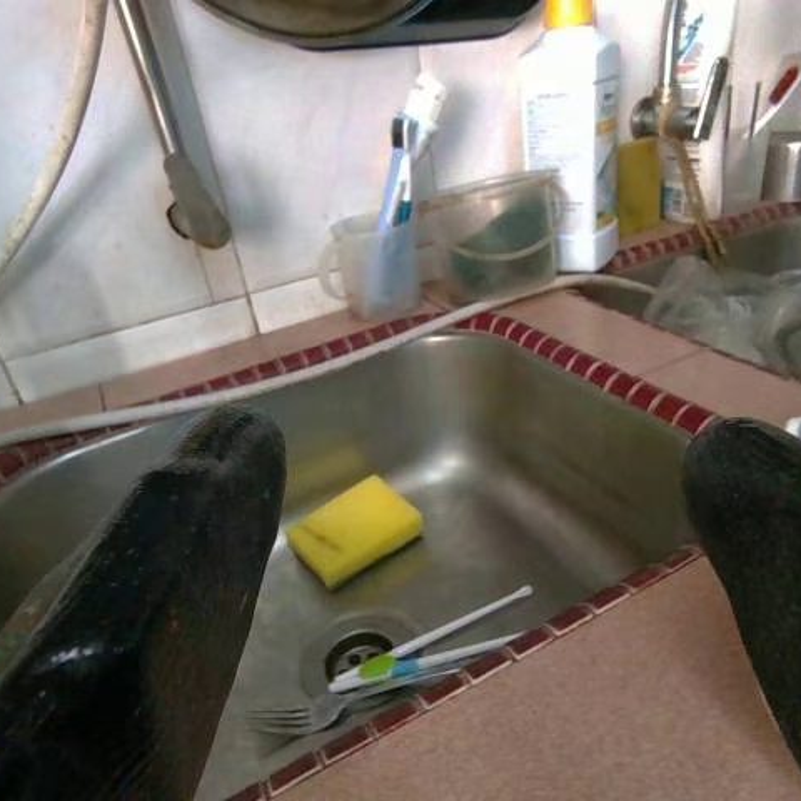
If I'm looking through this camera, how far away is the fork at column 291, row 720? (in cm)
approx. 43 centimeters

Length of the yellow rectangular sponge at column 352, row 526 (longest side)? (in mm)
approx. 96 millimeters

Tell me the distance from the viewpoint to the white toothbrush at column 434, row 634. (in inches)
approx. 18 inches

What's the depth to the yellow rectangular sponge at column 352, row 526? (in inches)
approx. 21 inches

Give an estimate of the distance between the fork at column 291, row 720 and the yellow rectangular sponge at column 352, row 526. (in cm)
approx. 16 centimeters

